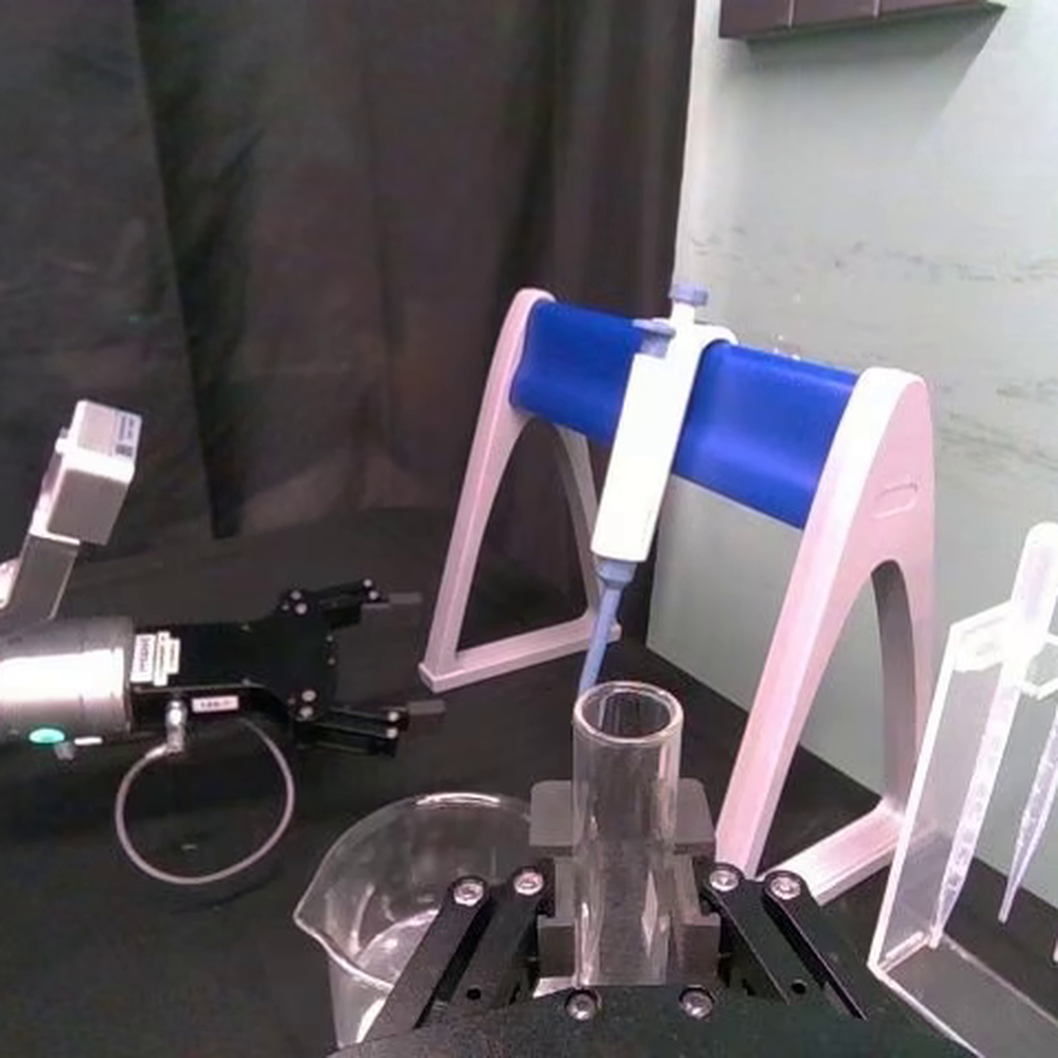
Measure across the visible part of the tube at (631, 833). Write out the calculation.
Real span: about 1.6 cm
Opposite edges: (574, 833), (673, 833)
Apparent span = 673 - 574 = 99 px
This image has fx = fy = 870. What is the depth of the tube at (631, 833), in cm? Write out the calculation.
Distance from the camera = focal length * real span / apparent span = 870 * 1.6 / 99 = 14.1 cm
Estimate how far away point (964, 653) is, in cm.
33.3
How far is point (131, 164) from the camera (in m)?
0.699
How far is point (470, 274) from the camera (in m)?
0.893
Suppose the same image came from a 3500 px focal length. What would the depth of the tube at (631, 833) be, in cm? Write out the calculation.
Distance from the camera = focal length * real span / apparent span = 3500 * 1.6 / 99 = 56.6 cm
